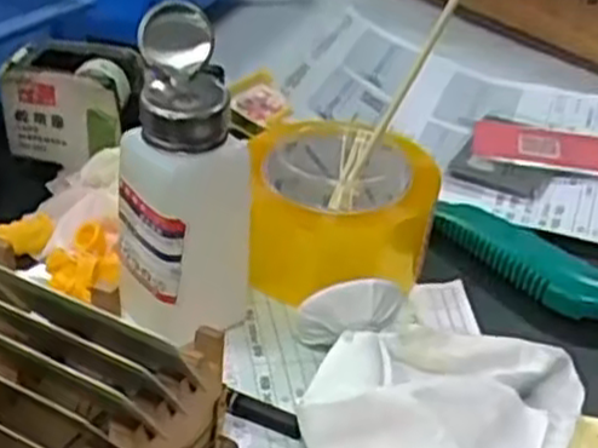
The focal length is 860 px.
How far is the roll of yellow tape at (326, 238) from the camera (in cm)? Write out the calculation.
Edge pixels: (250, 210), (434, 210)
Actual span ≈ 10.2 cm
Span in the image = 434 - 250 = 184 px
Depth = focal length * actual span / span in the image = 860 * 10.2 / 184 = 47.7 cm
